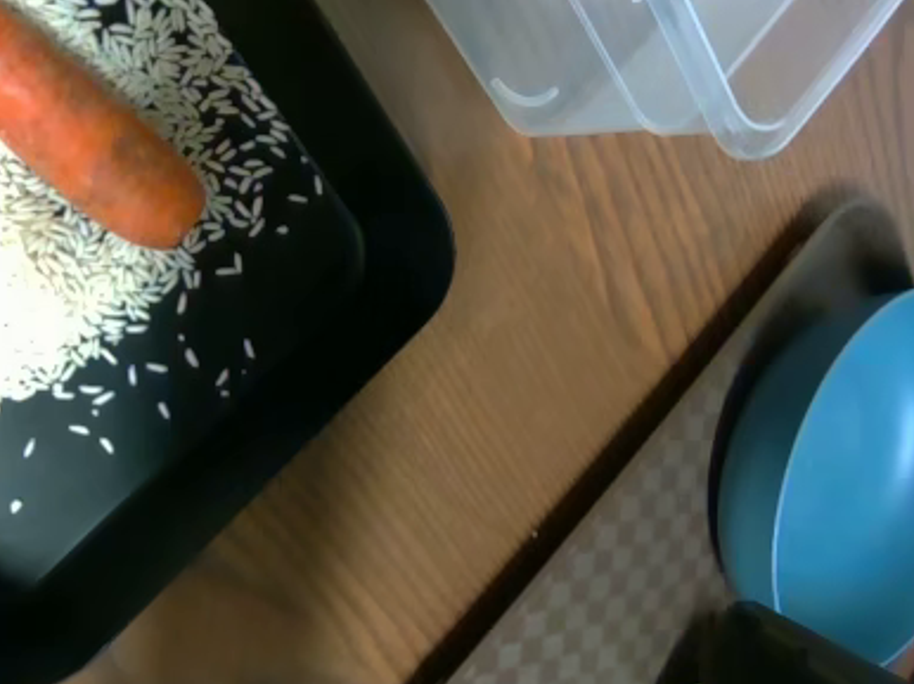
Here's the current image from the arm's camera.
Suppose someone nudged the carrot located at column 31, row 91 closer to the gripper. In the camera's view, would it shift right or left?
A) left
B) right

B) right

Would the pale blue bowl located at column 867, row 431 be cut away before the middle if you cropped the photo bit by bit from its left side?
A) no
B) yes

A) no

